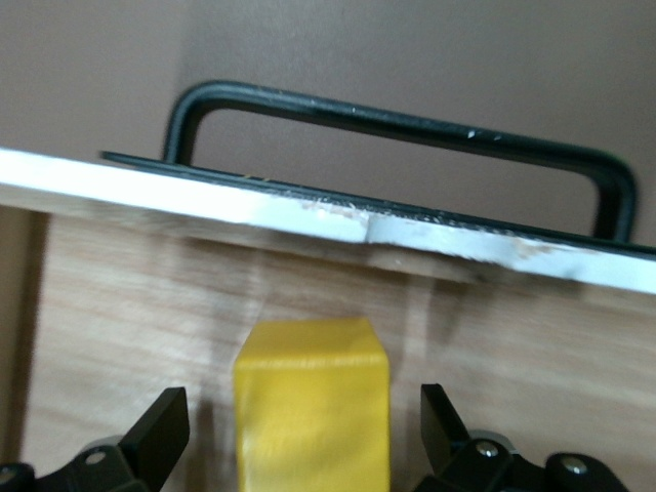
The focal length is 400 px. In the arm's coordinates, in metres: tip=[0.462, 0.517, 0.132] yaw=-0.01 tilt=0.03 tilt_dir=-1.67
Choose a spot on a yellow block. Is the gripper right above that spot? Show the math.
Yellow block: pixel (313, 411)
Going straight down, the gripper lands at: (304, 392)
Offset right in the picture ≈ 0.006 m
Offset up in the picture ≈ 0.017 m, ignoring height (the point only appears below the landing spot because of the viewpoint)
Picture right, in the arm's axes = (cos(yaw), sin(yaw)) = (cos(-0.01), sin(-0.01)) = (1.000, -0.010)
Picture up, in the arm's axes = (-sin(yaw), cos(yaw)) = (0.010, 1.000)
Move = offset right × picture right + offset up × picture up = 0.006 × (1.000, -0.010) + 0.017 × (0.010, 1.000) = (0.006, 0.017) m
Goal = tip + move = (0.462, 0.517) + (0.006, 0.017) = (0.468, 0.534) m
Distance to move = √(0.006² + 0.017²) = 0.018 m
Lined up (within 0.02 m)? 0.018 < 0.02, so yes
